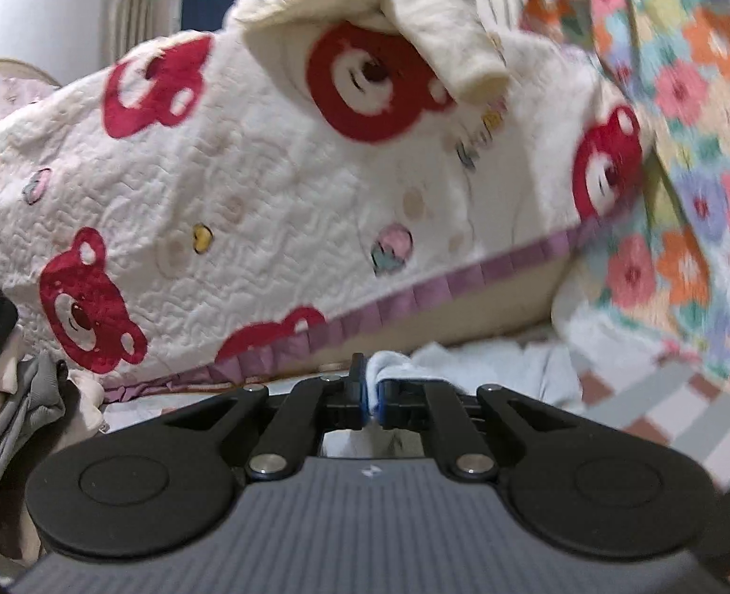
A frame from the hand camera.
Prompt: Which of these two is further from the camera: pixel (604, 275), pixel (124, 397)? Tell me briefly.
Response: That's pixel (604, 275).

Prompt: How far away from the viewer does the bear-print quilt at (280, 186) sit? Tell me briefly. Don't guess: give missing if it isn't shown.
Response: It's 47.8cm away.

Prompt: What's the straight distance from pixel (219, 565) over to pixel (96, 264)? Tell me briefly.
Response: Straight line: 57.8cm.

